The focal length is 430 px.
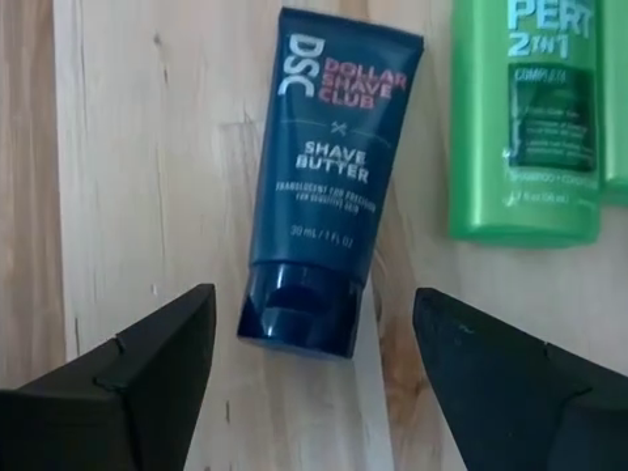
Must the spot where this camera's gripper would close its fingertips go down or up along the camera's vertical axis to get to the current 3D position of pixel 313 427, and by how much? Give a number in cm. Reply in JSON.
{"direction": "down", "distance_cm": 3.4}

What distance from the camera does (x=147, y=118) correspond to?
12.2 centimetres

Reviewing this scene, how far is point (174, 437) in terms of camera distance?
0.075 m

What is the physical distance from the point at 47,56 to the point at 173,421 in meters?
0.112

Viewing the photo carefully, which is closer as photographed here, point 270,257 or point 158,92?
point 270,257

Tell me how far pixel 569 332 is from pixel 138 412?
0.424 feet

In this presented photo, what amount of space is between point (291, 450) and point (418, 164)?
0.092m

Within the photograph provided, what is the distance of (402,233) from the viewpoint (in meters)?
0.131

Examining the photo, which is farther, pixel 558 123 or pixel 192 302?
pixel 558 123

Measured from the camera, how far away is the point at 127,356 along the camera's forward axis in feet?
0.216

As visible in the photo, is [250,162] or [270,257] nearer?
[270,257]

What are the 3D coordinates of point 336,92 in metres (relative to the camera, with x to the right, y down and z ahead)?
(0.006, -0.039, 0.118)

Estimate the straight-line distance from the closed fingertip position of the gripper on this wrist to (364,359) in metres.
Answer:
0.025

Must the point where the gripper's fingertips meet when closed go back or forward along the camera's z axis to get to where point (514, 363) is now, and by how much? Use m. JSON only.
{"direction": "back", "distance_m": 0.040}

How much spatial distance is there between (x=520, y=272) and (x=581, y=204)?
29mm

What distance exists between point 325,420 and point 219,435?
3.0cm

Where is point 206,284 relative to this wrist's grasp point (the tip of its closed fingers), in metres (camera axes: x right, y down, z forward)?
(-0.029, -0.007, 0.000)

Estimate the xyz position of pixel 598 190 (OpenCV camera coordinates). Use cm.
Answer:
(7.5, -1.2, 11.9)

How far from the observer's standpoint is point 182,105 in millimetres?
125

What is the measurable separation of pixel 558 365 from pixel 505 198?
55mm

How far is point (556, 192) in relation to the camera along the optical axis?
0.114m

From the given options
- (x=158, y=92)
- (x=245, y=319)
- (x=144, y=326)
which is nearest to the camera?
(x=144, y=326)

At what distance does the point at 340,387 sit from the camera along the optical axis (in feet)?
0.400

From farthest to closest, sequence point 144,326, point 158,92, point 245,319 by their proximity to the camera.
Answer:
point 158,92 > point 245,319 > point 144,326

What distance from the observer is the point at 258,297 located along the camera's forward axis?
0.099m

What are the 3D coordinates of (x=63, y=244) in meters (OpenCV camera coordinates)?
(-0.071, 0.002, 0.114)

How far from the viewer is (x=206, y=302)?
0.094 m
